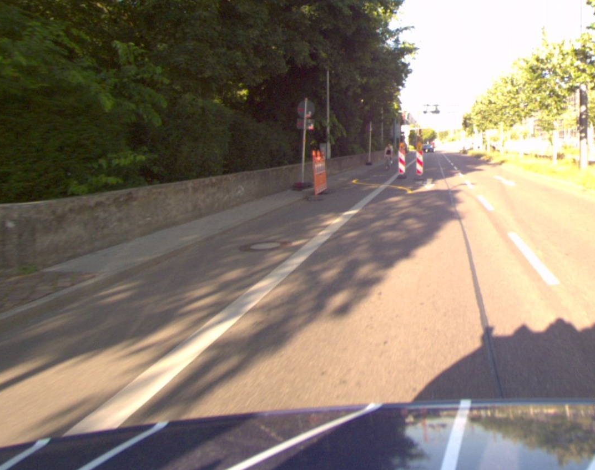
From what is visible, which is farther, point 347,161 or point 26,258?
point 347,161

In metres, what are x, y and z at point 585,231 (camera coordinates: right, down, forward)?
(4.96, 0.06, 7.99)

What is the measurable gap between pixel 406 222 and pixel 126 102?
661 centimetres

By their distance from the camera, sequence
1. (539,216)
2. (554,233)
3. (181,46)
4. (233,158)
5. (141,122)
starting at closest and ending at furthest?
(554,233) < (539,216) < (141,122) < (181,46) < (233,158)

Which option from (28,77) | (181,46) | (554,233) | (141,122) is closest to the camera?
(554,233)

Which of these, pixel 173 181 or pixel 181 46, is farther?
pixel 181 46

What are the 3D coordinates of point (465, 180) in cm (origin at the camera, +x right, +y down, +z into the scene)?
(703, -216, 2059)

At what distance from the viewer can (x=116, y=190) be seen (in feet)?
32.1

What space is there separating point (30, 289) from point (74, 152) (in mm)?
2767

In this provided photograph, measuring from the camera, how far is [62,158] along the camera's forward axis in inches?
361

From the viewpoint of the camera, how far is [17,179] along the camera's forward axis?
869 cm

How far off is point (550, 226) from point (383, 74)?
23848 mm

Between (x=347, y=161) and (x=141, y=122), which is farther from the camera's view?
(x=347, y=161)

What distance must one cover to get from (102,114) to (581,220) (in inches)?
352

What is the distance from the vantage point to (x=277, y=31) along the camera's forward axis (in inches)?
592

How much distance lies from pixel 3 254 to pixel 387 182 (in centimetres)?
1578

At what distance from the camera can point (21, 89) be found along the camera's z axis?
8.77 m

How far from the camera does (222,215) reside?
12.4 metres

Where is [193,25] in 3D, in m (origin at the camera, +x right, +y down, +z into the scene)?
(-2.58, -5.48, 14.09)

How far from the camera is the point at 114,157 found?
10322 millimetres

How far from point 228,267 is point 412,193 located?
9.57 meters

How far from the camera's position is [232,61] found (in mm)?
14557

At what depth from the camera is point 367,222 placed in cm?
1085
